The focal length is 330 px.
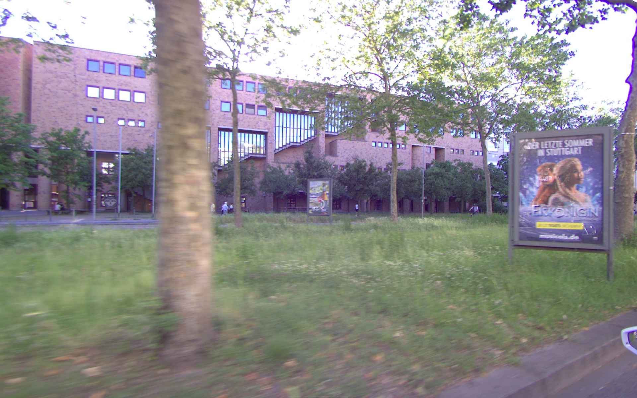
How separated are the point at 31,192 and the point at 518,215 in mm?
62782

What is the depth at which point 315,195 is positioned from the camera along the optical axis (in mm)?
17935

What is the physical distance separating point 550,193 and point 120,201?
4813 cm

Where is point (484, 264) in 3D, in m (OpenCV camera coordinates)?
(2.57, 0.95, 5.13)

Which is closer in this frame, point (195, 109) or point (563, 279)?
point (195, 109)

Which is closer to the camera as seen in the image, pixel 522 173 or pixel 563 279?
pixel 563 279

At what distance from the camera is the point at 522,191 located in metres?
5.72

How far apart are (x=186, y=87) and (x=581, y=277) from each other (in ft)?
19.0

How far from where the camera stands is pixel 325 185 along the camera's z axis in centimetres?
1766

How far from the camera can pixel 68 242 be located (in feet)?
30.9

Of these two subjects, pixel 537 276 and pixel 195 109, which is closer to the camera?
pixel 195 109

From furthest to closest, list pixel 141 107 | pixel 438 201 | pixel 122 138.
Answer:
1. pixel 438 201
2. pixel 122 138
3. pixel 141 107

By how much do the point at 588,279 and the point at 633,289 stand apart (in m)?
0.57

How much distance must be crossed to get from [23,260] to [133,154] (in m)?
31.2

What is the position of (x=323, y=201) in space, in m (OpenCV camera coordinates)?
(0.13, -0.01, 17.71)

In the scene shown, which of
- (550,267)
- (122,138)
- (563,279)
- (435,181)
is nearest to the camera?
(563,279)

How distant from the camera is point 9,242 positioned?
8.86 metres

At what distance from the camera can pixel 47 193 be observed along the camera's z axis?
41893mm

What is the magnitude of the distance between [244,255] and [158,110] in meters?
3.73

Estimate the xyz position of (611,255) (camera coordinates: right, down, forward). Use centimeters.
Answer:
(526, 95, 591)

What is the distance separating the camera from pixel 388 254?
711 cm

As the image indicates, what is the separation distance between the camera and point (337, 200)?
58674mm

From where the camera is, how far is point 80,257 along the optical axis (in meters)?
6.86
